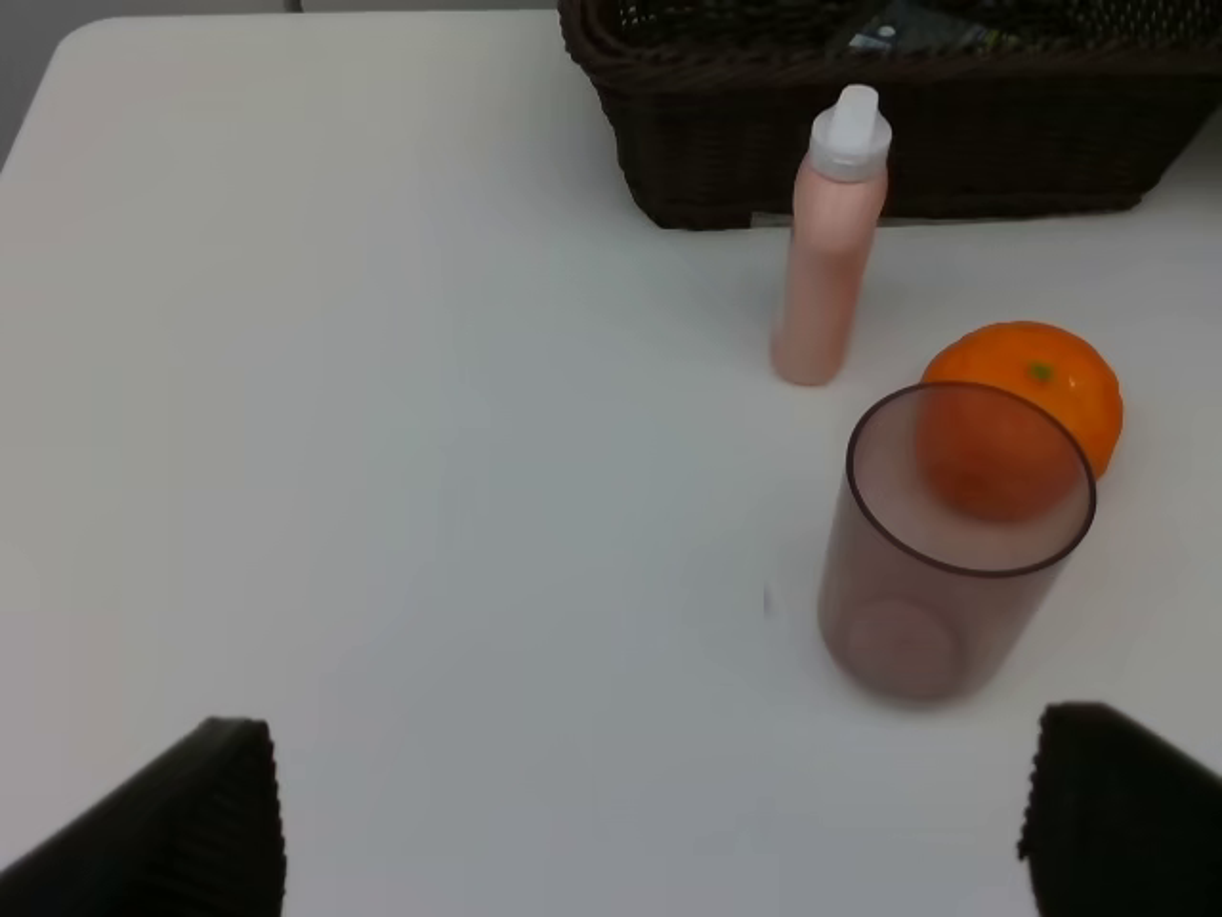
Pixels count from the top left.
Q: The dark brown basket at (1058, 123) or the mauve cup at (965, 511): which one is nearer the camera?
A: the mauve cup
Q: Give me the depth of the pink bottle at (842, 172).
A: 41 centimeters
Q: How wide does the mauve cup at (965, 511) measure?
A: 6 centimeters
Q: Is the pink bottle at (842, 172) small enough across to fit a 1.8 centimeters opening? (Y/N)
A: N
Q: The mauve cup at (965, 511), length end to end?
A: 10 centimeters
